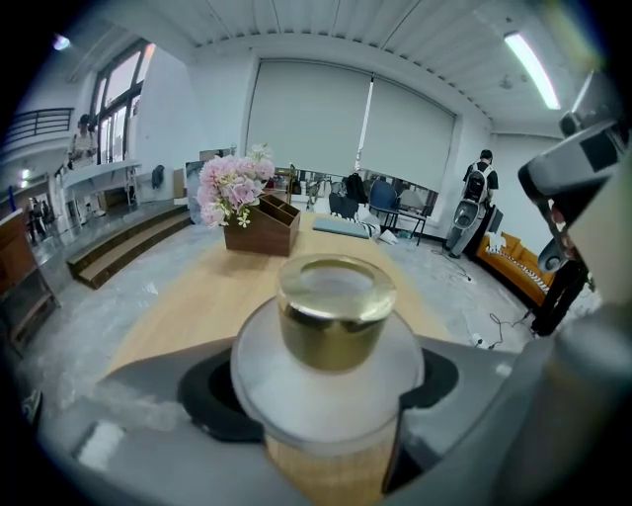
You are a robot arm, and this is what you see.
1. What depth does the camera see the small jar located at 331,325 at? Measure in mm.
58 mm
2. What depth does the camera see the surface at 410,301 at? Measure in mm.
257 mm
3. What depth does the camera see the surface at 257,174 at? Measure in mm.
241 mm
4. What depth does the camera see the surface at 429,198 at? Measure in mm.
2286 mm
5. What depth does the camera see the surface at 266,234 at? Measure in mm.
300 mm
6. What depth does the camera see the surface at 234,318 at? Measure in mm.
172 mm
